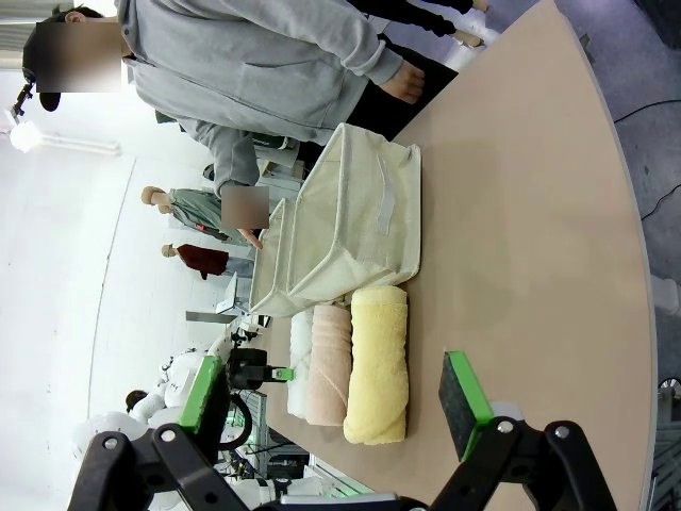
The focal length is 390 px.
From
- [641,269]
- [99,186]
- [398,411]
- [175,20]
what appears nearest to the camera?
[641,269]

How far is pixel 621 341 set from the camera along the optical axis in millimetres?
239

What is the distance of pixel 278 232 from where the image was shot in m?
1.003

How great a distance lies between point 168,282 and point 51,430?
248.9 cm

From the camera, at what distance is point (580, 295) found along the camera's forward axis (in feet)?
0.938

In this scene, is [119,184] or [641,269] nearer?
[641,269]

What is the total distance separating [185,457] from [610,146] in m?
0.365

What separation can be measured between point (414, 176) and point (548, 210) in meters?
0.263

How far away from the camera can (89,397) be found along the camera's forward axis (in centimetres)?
371.3

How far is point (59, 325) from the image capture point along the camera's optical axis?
3.836m

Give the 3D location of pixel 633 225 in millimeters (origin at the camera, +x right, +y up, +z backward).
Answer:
(232, 30, -244)

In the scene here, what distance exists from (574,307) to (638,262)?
0.073 meters

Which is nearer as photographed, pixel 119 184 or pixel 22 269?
pixel 22 269

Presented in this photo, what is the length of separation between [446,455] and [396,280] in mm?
251

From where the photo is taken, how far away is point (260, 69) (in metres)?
0.645

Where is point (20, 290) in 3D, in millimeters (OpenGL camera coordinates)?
(-4073, -345, -3702)

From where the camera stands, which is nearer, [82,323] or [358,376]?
[358,376]

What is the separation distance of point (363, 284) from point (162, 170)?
5.556 m

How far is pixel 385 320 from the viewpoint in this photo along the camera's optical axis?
1.668 ft

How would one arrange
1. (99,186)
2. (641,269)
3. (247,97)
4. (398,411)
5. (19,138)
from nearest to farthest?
(641,269)
(398,411)
(247,97)
(19,138)
(99,186)

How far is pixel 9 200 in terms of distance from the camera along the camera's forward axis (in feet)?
12.889

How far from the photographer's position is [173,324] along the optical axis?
14.863 ft

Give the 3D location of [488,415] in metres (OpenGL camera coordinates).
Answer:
(0.041, -0.042, -0.096)
